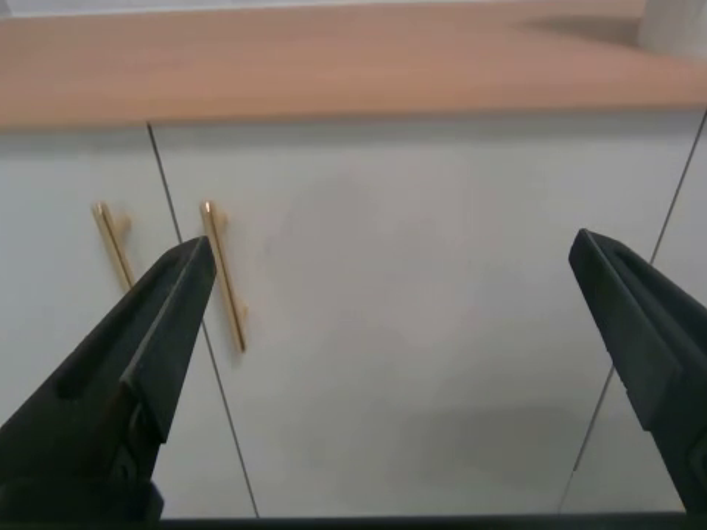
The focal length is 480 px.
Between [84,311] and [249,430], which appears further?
[249,430]

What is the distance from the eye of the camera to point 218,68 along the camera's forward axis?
370 millimetres

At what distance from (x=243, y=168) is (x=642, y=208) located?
305mm

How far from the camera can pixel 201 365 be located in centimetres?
46.8

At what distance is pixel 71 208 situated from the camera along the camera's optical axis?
1.190ft

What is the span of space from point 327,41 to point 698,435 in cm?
47.0

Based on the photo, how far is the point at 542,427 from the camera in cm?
52.6

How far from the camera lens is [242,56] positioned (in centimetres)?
41.1

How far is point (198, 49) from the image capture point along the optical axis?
0.46 m

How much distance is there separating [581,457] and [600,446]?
0.03 meters

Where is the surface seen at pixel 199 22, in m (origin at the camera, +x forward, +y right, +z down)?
(0.637, -0.206, -0.324)

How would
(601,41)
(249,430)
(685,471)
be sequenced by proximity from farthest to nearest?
1. (249,430)
2. (601,41)
3. (685,471)

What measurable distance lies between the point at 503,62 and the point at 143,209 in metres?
0.29

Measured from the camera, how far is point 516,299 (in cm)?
41.7

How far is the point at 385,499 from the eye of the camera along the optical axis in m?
0.62

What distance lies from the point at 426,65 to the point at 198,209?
20.3cm

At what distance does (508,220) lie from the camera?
1.212 feet

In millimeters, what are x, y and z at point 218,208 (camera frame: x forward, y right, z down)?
(362, -102, -43)

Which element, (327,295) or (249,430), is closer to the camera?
(327,295)

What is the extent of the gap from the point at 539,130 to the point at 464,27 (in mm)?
262

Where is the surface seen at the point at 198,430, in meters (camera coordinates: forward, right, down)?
(0.530, -0.174, 0.185)

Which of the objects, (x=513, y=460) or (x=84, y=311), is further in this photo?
(x=513, y=460)

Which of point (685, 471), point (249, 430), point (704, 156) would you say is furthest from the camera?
point (249, 430)
